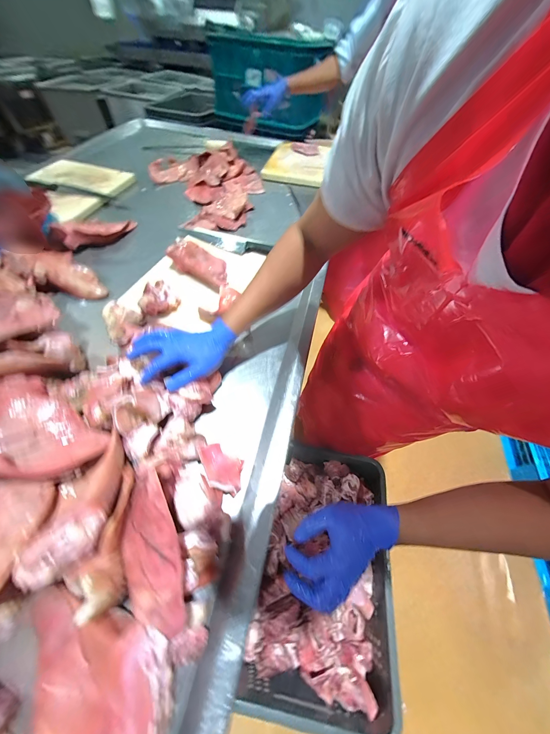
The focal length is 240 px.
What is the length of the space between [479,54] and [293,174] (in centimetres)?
104.8

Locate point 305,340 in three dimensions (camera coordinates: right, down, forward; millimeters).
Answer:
(62, -55, 504)

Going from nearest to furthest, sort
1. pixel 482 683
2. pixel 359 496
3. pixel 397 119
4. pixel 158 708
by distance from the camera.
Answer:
1. pixel 397 119
2. pixel 158 708
3. pixel 359 496
4. pixel 482 683

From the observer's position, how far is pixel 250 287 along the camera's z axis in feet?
1.386

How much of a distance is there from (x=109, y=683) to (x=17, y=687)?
0.136m

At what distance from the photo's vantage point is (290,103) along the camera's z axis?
3.727ft

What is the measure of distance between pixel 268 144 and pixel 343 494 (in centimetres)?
149.5

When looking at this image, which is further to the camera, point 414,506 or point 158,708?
point 414,506

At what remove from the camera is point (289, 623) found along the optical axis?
0.545 metres

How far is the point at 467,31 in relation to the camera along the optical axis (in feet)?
0.443

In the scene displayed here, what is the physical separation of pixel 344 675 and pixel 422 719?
63.7 cm

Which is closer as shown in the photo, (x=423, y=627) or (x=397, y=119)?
(x=397, y=119)

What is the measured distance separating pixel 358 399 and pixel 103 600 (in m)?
0.500

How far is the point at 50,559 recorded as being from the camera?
25.7cm

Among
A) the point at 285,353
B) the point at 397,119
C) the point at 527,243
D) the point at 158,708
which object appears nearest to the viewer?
the point at 527,243

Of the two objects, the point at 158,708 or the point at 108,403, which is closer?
the point at 158,708

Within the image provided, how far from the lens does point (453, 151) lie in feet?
0.528

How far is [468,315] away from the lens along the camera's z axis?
186mm

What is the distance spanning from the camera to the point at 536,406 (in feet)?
0.560

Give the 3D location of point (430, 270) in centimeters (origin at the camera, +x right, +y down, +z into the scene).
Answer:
(12.9, -8.1, 20.1)

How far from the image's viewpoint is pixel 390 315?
1.089 feet

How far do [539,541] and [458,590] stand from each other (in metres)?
1.026

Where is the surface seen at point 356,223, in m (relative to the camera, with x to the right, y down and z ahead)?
(0.098, -0.173, 0.291)
